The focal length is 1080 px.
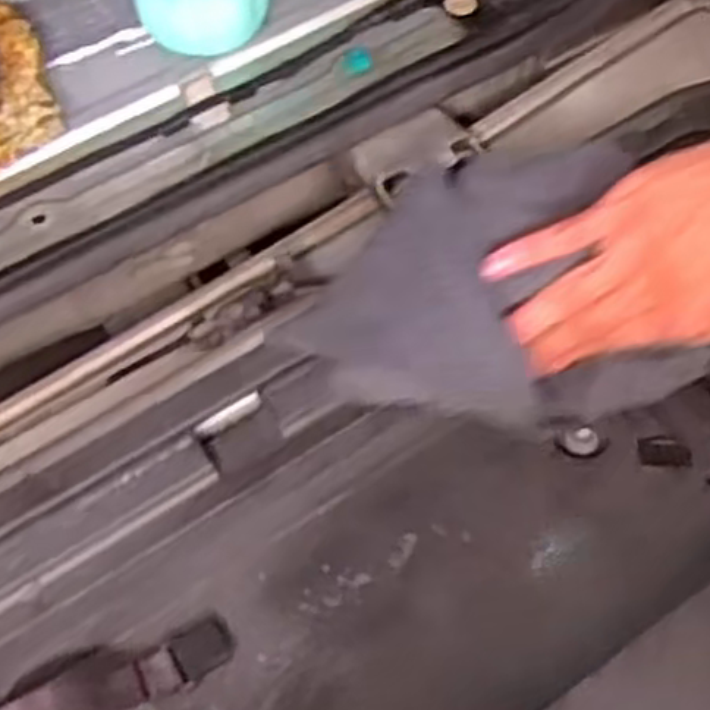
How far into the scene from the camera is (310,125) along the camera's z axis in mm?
622

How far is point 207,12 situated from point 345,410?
0.275 metres

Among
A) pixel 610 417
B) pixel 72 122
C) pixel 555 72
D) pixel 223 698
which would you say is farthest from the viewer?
pixel 555 72

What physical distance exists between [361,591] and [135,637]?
0.352 feet

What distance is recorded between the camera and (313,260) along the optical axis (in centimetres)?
65.1

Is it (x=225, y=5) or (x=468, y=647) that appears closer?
(x=468, y=647)

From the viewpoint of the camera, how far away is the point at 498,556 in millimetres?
533

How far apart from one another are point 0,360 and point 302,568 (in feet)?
0.827

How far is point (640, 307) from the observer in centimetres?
52.1

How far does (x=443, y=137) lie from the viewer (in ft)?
2.154

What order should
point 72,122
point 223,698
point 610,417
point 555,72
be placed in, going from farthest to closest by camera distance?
point 555,72 > point 72,122 > point 610,417 > point 223,698

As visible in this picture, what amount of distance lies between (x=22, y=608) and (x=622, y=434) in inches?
11.96

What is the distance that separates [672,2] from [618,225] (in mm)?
289

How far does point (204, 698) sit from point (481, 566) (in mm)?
143

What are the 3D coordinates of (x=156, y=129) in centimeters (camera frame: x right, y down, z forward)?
(-11.8, -13.3, 63.2)

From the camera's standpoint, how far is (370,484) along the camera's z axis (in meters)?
0.553

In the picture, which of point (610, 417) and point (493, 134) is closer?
point (610, 417)

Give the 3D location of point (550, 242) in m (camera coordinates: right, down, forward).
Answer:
(0.094, -0.054, 0.516)

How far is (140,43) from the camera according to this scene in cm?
67.1

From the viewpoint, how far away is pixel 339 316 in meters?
0.510

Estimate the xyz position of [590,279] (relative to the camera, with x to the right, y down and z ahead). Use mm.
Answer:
(114, -37, 518)

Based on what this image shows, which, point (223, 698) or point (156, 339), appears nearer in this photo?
point (223, 698)

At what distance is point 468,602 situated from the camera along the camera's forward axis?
521 mm
